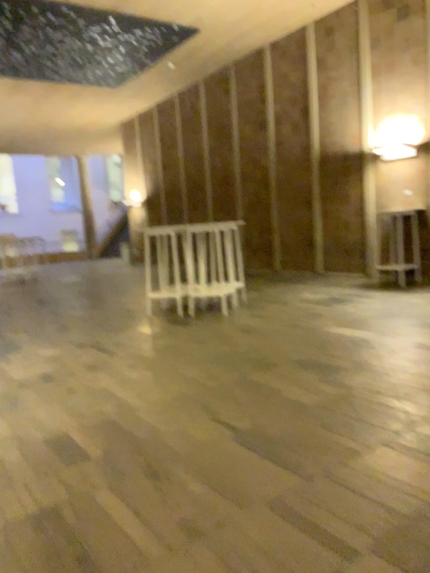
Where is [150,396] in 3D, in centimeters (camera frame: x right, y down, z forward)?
(-43, 78, 324)

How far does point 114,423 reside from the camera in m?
2.83

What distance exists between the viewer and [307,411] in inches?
111

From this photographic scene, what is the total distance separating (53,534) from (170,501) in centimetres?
46

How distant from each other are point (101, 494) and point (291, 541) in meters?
0.85

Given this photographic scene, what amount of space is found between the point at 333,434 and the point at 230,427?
0.56 metres

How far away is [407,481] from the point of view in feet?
6.72

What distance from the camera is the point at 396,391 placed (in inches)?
119

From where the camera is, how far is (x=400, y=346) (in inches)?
156

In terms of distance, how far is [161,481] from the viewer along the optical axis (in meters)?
2.16

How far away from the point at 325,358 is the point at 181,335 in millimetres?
1562

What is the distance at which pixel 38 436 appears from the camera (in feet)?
8.87

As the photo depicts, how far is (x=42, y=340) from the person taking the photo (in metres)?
4.93

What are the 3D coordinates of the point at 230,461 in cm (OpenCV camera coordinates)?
(8, 87, 231)

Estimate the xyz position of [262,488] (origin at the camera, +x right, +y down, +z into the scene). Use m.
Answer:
(0.21, 0.89, 2.06)

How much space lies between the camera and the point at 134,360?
4090 millimetres

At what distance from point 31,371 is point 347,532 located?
2946mm

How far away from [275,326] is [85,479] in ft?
9.76
